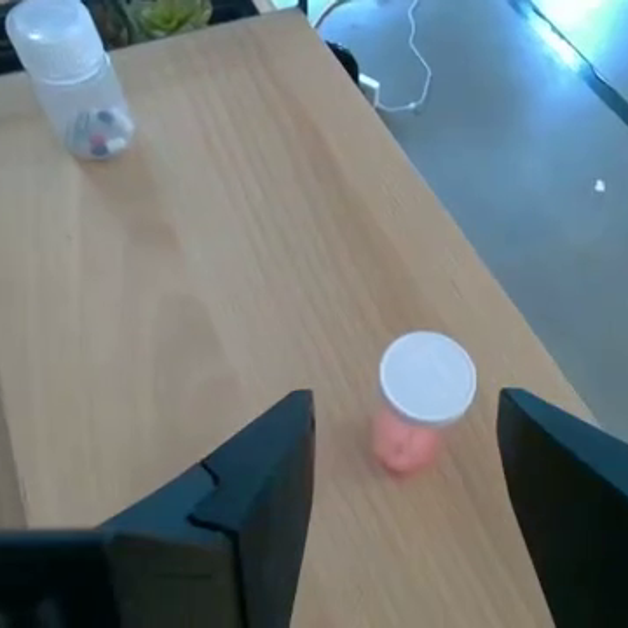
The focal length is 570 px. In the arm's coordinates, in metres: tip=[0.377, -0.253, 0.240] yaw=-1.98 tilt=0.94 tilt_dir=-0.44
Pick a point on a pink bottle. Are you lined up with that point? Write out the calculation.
Pink bottle: pixel (426, 372)
Spot straight below the gripper: (378, 529)
Gap right in the picture ≈ 0.008 m
Gap up in the picture ≈ 0.026 m
Picture right, in the arm's axes = (cos(yaw), sin(yaw)) = (cos(-1.98), sin(-1.98)) = (-0.398, -0.917)
Picture up, in the arm's axes = (-sin(yaw), cos(yaw)) = (0.917, -0.398)
Move = gap right × picture right + gap up × picture up = 0.008 × (-0.398, -0.917) + 0.026 × (0.917, -0.398) = (0.021, -0.018) m
New position = tip + move = (0.377, -0.253) + (0.021, -0.018) = (0.398, -0.271) m
Length of the move = √(0.021² + (-0.018)²) = 0.028 m
Lined up (within 0.02 m)? 0.028 ≥ 0.02, so no
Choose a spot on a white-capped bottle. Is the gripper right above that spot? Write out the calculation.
White-capped bottle: pixel (89, 133)
Spot straight below the gripper: (378, 529)
Gap right in the picture ≈ -0.133 m
Gap up in the picture ≈ 0.167 m
Picture right, in the arm's axes = (cos(yaw), sin(yaw)) = (cos(-1.98), sin(-1.98)) = (-0.398, -0.917)
Picture up, in the arm's axes = (-sin(yaw), cos(yaw)) = (0.917, -0.398)
Move = gap right × picture right + gap up × picture up = -0.133 × (-0.398, -0.917) + 0.167 × (0.917, -0.398) = (0.206, 0.055) m
New position = tip + move = (0.377, -0.253) + (0.206, 0.055) = (0.583, -0.198) m
Length of the move = √(0.206² + 0.055²) = 0.213 m
Lined up (within 0.02 m)? 0.213 ≥ 0.02, so no
